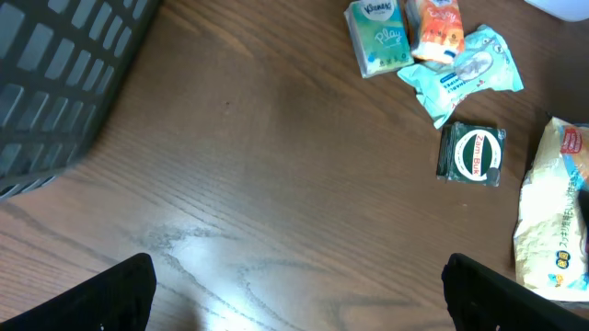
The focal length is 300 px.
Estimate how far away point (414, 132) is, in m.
0.338
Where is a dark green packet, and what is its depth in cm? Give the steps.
Location: (471, 145)
Edge pixels: (440, 149), (501, 158)
Apparent size = sqrt((501 - 440)^2 + (158 - 149)^2) = 62 px
Actual size: about 6.5 cm
Distance from the camera = focal length * actual size / apparent size = 300 * 6.5 / 62 = 31.5 cm
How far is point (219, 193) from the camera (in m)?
0.314
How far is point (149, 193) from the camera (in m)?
0.306
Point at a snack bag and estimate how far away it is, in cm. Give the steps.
Location: (434, 17)
Edge pixels: (410, 32), (463, 32)
Apparent size = 463 - 410 = 53 px
Actual size: about 4.9 cm
Distance from the camera = focal length * actual size / apparent size = 300 * 4.9 / 53 = 27.7 cm
